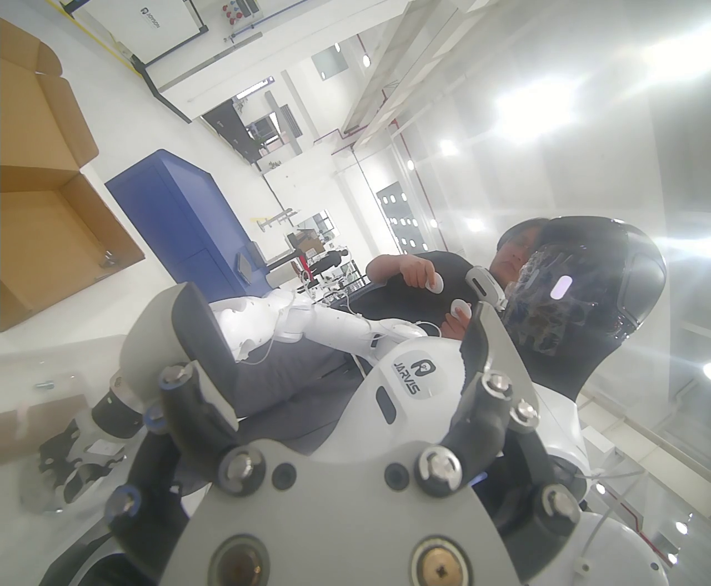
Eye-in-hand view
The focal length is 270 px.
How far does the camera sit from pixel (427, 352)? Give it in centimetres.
40.6 cm
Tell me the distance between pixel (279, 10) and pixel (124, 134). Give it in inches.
99.7 in
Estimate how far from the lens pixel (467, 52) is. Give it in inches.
157.1 in
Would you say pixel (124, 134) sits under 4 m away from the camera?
yes
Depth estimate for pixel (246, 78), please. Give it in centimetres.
386.0 cm
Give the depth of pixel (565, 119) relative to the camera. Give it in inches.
128.9 in
